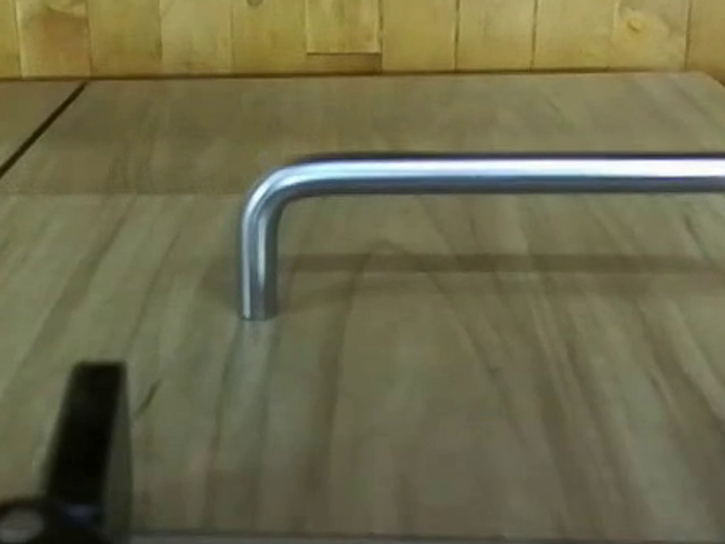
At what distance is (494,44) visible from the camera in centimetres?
92.6

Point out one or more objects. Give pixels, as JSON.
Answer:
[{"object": "metal handle", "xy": [549, 173]}]

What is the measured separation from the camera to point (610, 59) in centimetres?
93.2

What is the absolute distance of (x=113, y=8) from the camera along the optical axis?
915mm

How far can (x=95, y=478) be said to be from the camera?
0.410 ft

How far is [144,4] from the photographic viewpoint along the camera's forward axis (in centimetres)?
91.4
